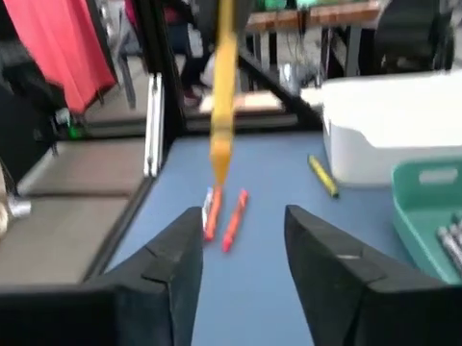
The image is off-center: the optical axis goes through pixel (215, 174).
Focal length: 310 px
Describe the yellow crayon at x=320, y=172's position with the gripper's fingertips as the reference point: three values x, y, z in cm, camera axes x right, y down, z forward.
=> (12.1, -1.8, 27.1)
